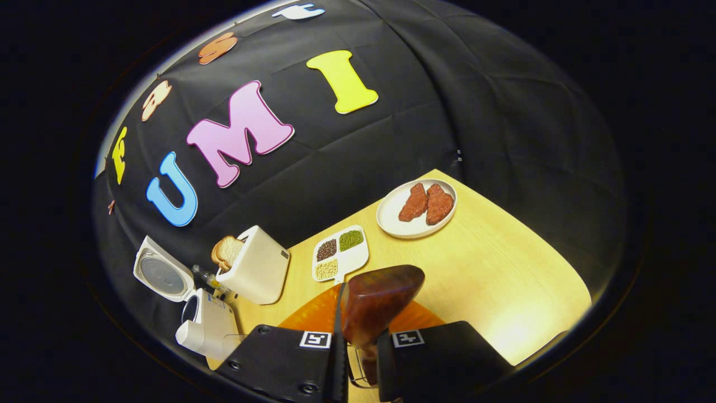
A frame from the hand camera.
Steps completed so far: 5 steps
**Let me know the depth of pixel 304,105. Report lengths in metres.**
About 0.499 metres.

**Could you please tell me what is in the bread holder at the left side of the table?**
It appears to be a slice of bread or toast sticking out of a white toaster-like container.

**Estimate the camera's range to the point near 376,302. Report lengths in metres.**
About 0.060 metres.

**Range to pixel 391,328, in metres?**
About 0.073 metres.

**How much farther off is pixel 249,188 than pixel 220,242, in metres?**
About 0.212 metres.

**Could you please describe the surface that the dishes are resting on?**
They are resting on a light yellow, wood-look tabletop.

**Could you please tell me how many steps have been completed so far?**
So far, 5 steps have been completed.

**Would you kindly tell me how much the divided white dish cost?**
I'm sorry, but I can't tell the price of the dish from the photo.

